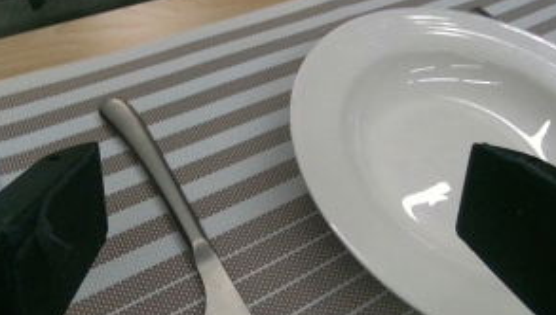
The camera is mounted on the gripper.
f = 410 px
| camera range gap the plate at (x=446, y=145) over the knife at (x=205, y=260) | 0.061 metres |
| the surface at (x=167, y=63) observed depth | 0.267 metres |
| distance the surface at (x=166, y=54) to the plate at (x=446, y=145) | 0.187 metres |
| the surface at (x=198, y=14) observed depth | 0.328 metres |
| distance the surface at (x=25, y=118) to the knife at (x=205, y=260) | 0.136 metres |
